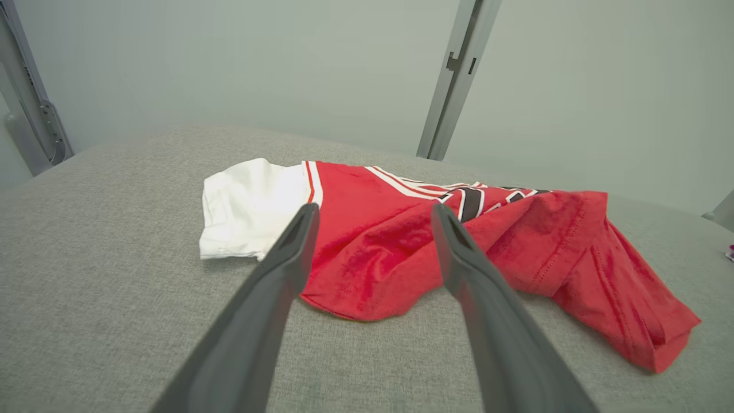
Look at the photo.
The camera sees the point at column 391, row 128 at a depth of 717 millimetres.
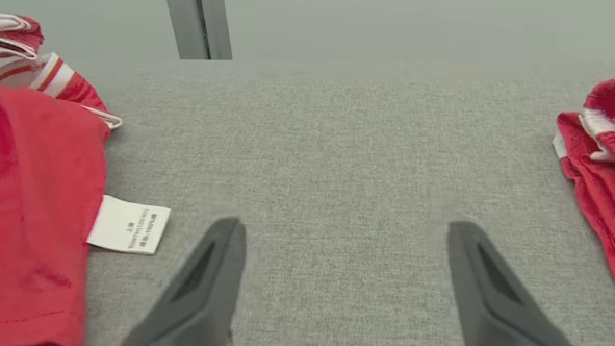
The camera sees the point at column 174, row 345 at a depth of 77 millimetres.
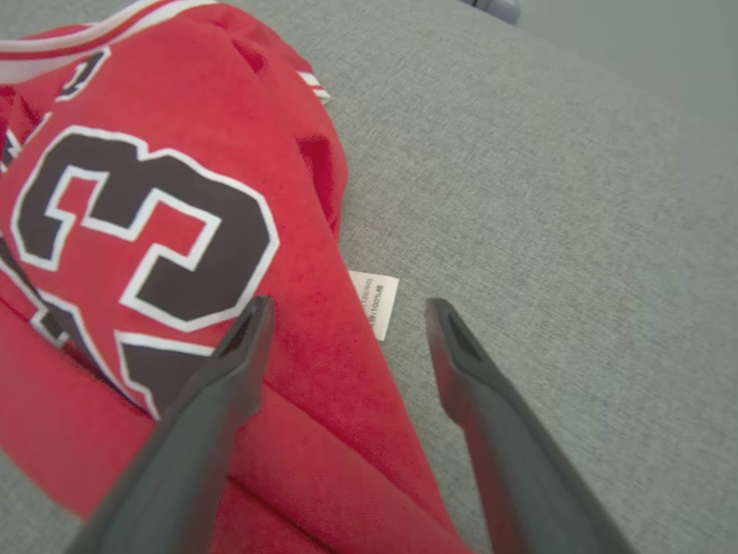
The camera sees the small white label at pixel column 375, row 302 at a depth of 150 millimetres.
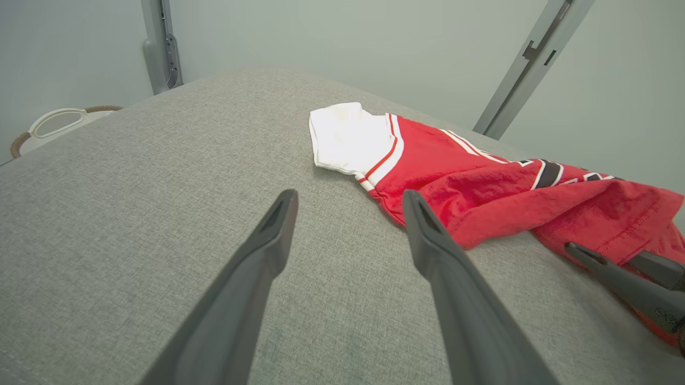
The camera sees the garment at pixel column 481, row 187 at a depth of 231 millimetres.
